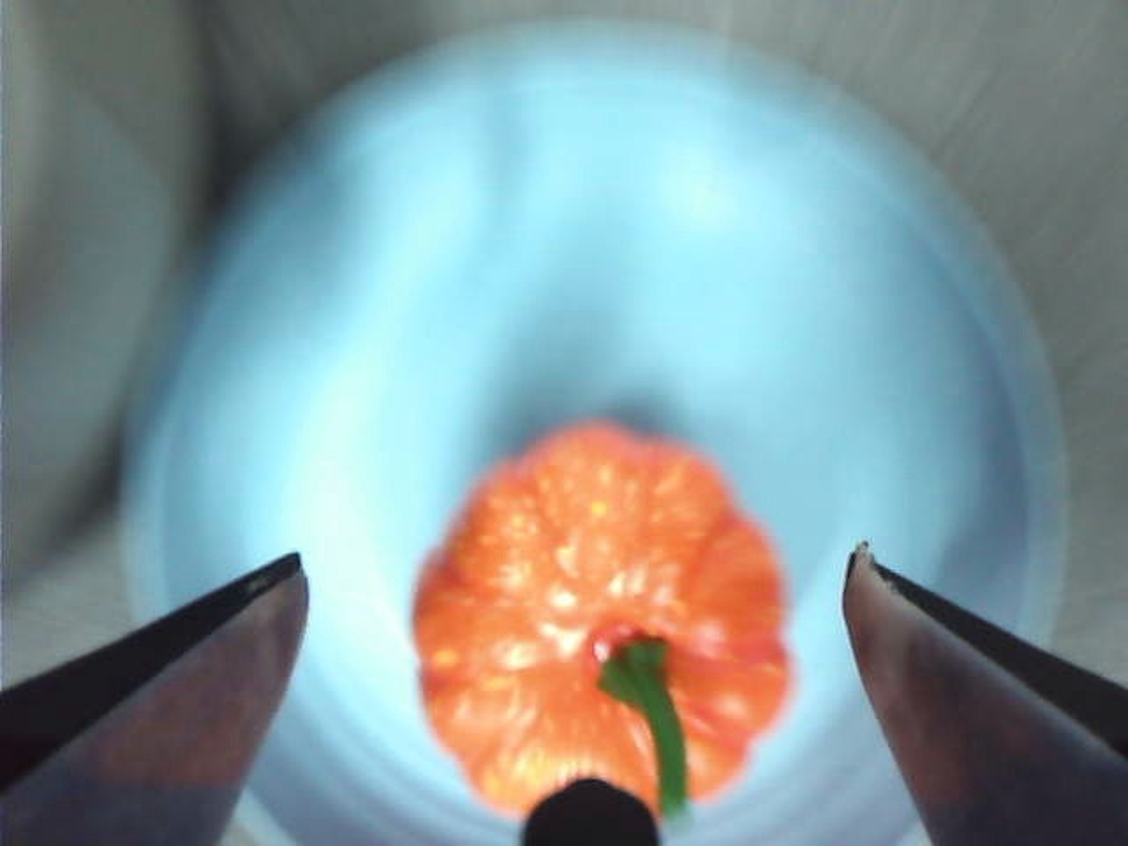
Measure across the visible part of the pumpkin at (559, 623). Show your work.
Real span ≈ 6.9 cm
Edge pixels: (415, 637), (784, 602)
Span in pixels = √((784 − 415)² + (637 − 602)²) = 371 px
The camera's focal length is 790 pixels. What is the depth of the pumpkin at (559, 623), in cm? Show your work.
Distance from the camera = focal length × real span / span in pixels = 790 × 6.9 / 371 = 14.7 cm
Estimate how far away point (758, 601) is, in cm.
14.7
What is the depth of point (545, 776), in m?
0.146
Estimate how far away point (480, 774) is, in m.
0.150
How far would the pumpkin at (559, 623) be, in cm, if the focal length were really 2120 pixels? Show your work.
Distance from the camera = focal length × real span / span in pixels = 2120 × 6.9 / 371 = 39.4 cm
